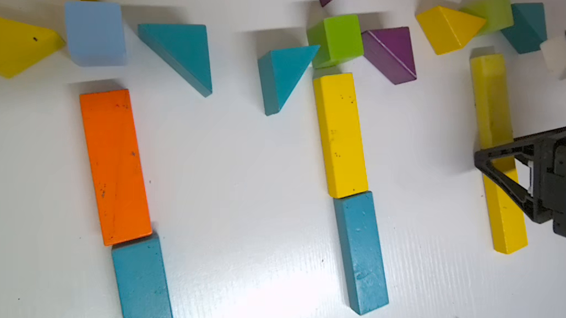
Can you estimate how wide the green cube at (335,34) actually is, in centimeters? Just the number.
3.4

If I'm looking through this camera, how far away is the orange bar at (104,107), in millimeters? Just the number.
229

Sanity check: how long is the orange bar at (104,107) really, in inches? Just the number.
3.5

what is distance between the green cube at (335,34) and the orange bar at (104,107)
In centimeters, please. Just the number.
16.4

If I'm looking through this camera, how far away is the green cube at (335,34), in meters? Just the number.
0.270

